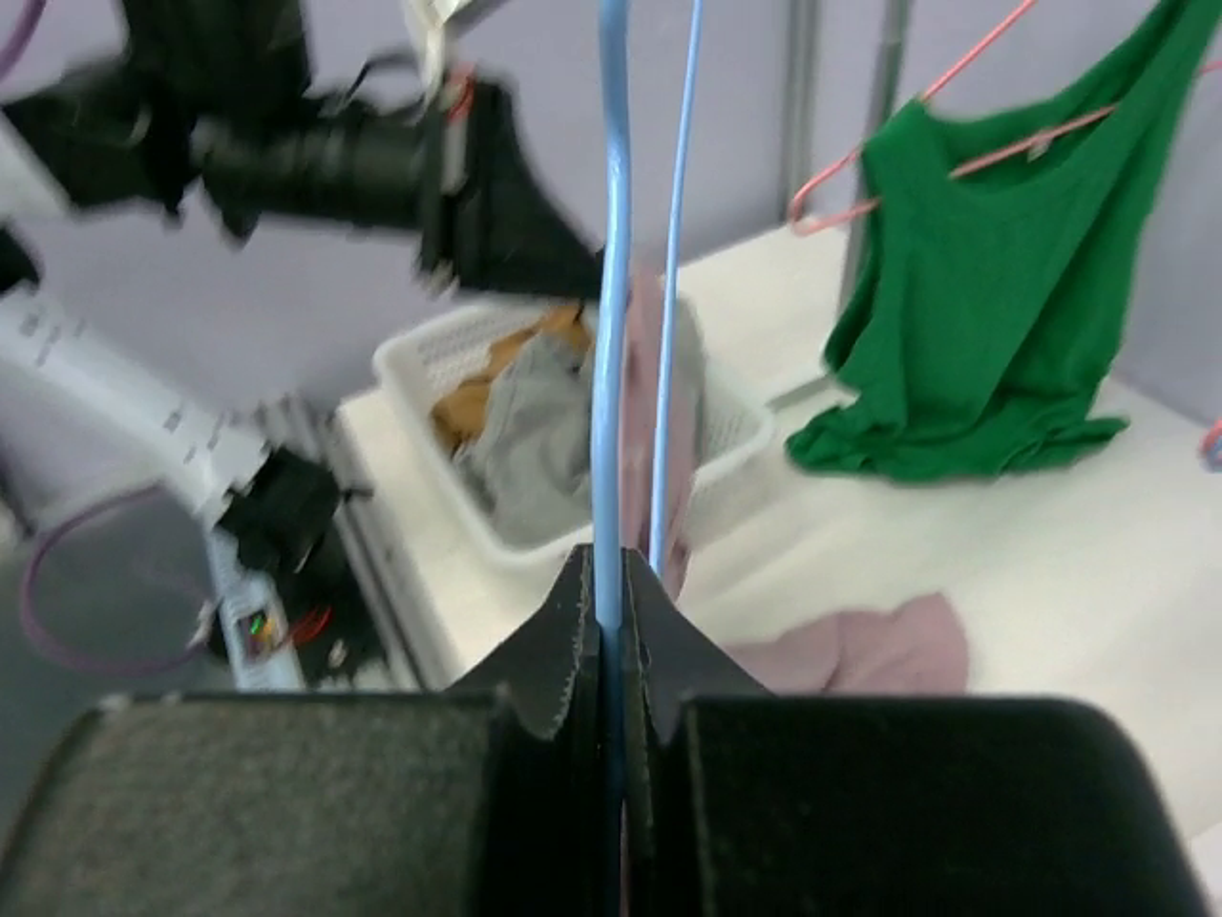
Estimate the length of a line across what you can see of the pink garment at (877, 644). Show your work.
True size ≈ 16.4 cm
Endpoints: (749, 644), (967, 644)
Apparent size = 967 - 749 = 218 px
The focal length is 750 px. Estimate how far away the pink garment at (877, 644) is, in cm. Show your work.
Distance = focal length × true size / apparent size = 750 × 16.4 / 218 = 56.4 cm
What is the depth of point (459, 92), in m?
0.322
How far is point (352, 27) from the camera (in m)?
0.690
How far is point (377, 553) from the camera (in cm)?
70.0
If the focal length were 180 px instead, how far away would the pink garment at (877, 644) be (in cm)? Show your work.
Distance = focal length × true size / apparent size = 180 × 16.4 / 218 = 13.5 cm
